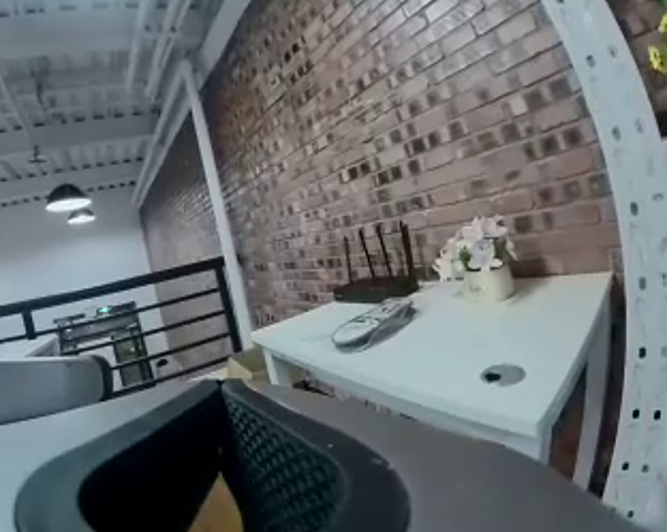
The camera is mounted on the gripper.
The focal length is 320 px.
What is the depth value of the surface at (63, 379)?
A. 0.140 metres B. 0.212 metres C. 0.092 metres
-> C
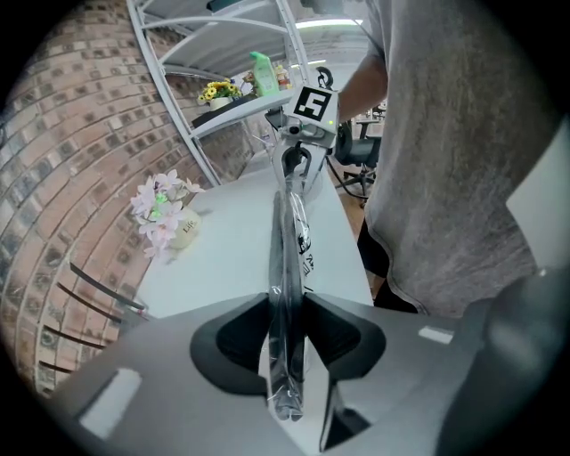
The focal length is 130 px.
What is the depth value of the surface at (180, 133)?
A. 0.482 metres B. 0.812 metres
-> A
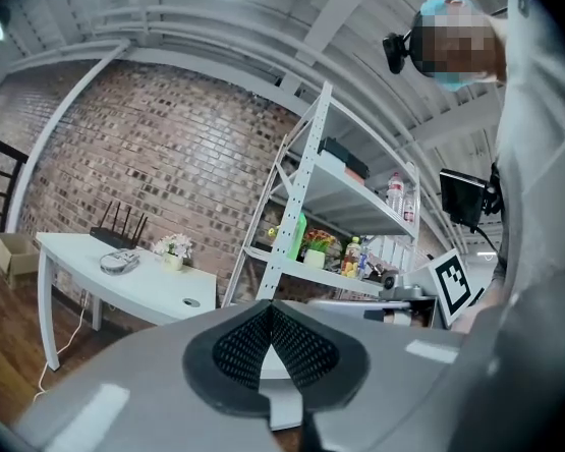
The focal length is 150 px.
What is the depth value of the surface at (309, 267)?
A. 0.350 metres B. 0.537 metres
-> B
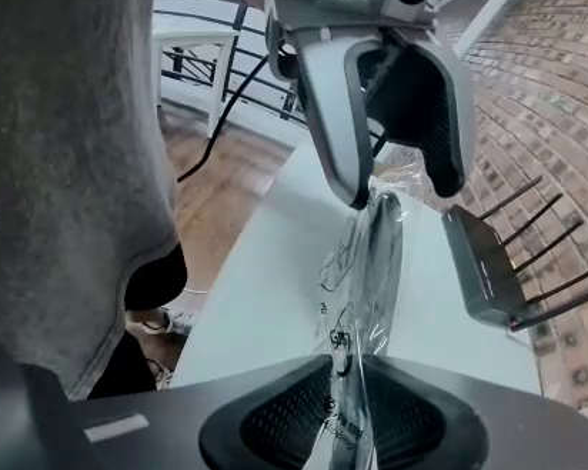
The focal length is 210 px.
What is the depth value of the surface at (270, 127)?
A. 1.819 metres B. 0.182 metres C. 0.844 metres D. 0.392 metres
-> A
